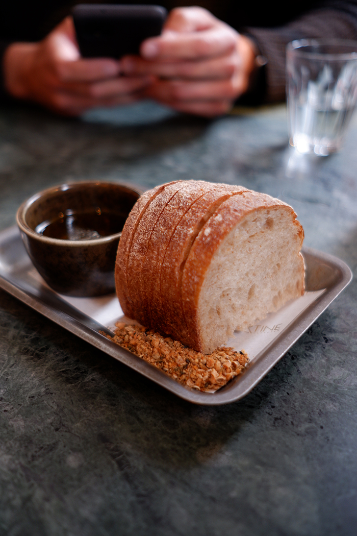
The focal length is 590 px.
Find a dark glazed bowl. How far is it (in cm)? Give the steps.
Location: (78, 252)
Edge pixels: (61, 293), (90, 181)
Span in pixels = √((90 - 61)² + (293 - 181)²) = 116 px
Actual span ≈ 7.4 cm
Distance = focal length · actual span / span in pixels = 590 · 7.4 / 116 = 37.6 cm
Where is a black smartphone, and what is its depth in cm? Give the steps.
Location: (116, 28)
Edge pixels: (76, 32), (163, 21)
Span in pixels = √((163 - 76)² + (32 - 21)²) = 88 px
Actual span ≈ 8.8 cm
Distance = focal length · actual span / span in pixels = 590 · 8.8 / 88 = 59.0 cm
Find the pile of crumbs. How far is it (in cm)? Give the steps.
Location: (181, 357)
Edge pixels: (101, 332), (239, 373)
Span in pixels = √((239 - 101)² + (373 - 332)²) = 144 px
Actual span ≈ 8.0 cm
Distance = focal length · actual span / span in pixels = 590 · 8.0 / 144 = 32.8 cm
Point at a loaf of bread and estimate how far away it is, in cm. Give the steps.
Location: (208, 261)
Edge pixels: (115, 275), (301, 243)
Span in pixels = √((301 - 115)² + (275 - 243)²) = 189 px
Actual span ≈ 10.8 cm
Distance = focal length · actual span / span in pixels = 590 · 10.8 / 189 = 33.7 cm
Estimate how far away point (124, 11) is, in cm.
56.6
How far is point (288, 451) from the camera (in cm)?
29.4
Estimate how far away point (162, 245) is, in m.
0.335
